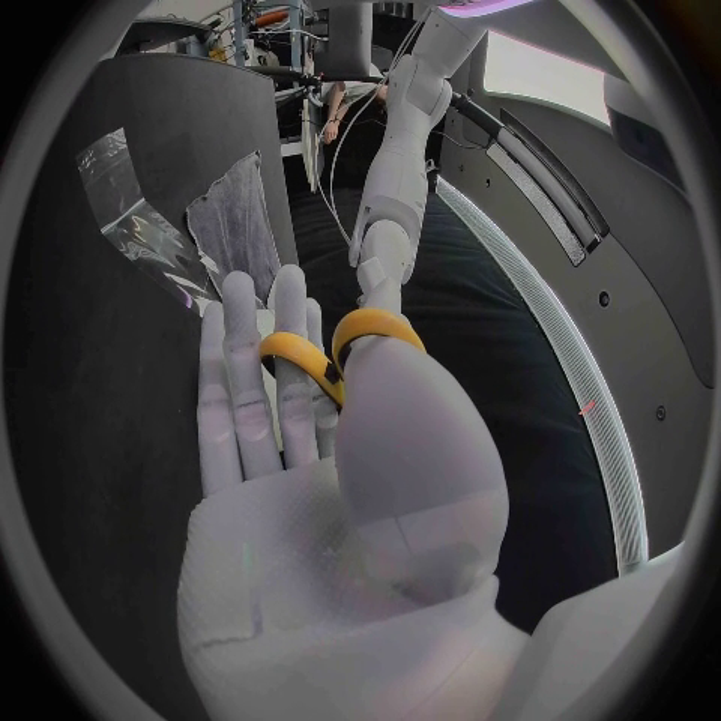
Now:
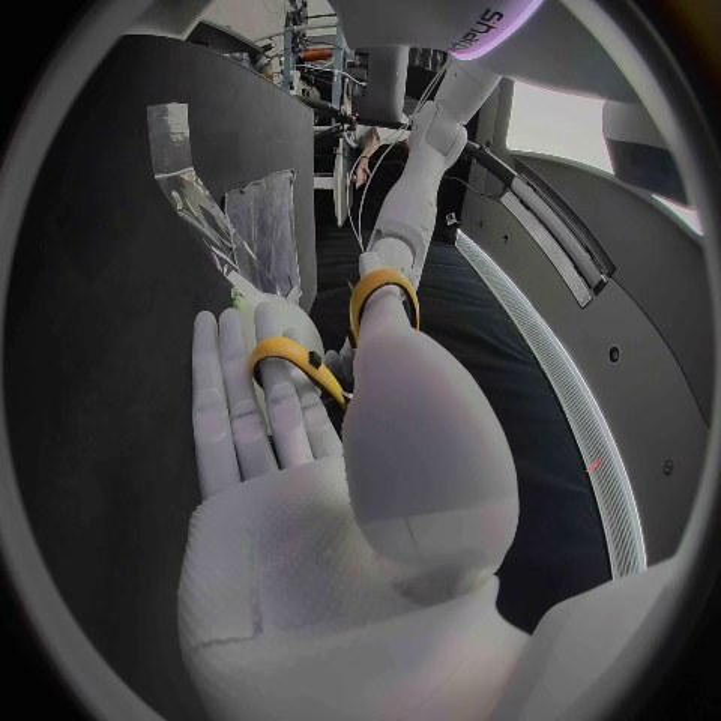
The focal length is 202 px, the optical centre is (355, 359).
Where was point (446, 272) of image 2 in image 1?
[429, 222]
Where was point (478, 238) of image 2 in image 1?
[459, 183]
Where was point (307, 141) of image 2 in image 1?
[269, 116]
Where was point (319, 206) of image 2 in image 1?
[289, 174]
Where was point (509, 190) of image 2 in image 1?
[496, 141]
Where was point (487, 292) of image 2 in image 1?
[472, 238]
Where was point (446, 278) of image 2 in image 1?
[429, 229]
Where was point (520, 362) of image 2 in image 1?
[510, 308]
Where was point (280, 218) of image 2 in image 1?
[250, 210]
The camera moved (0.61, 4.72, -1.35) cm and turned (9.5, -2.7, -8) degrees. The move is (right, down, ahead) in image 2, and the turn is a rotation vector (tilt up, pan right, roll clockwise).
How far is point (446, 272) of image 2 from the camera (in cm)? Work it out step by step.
Match in image 1: (429, 222)
Lens distortion: too large to triangulate
Depth by eye ≈ 195.2 cm
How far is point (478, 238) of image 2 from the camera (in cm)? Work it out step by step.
Match in image 1: (459, 183)
Lens distortion: too large to triangulate
Depth by eye ≈ 200.3 cm
